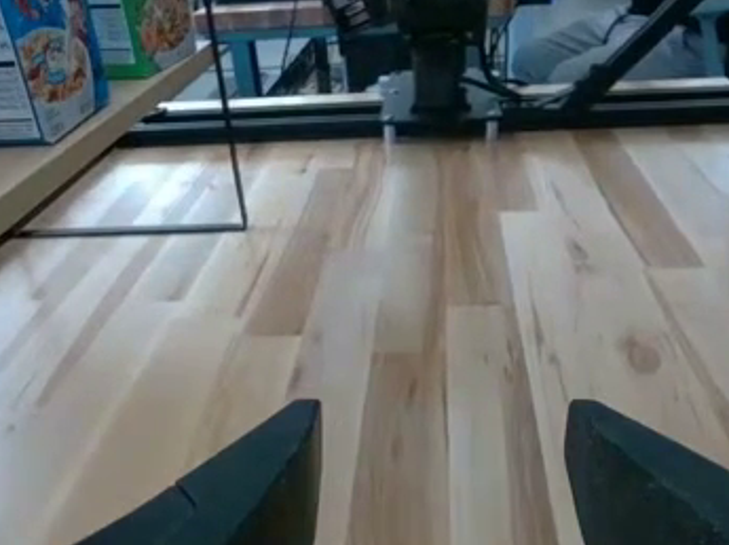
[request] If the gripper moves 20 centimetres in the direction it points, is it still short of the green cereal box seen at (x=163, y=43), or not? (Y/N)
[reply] Y.
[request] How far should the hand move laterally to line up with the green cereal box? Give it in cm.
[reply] Left 14.8 centimetres.
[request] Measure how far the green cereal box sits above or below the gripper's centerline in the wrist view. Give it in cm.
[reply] Up 6.9 centimetres.
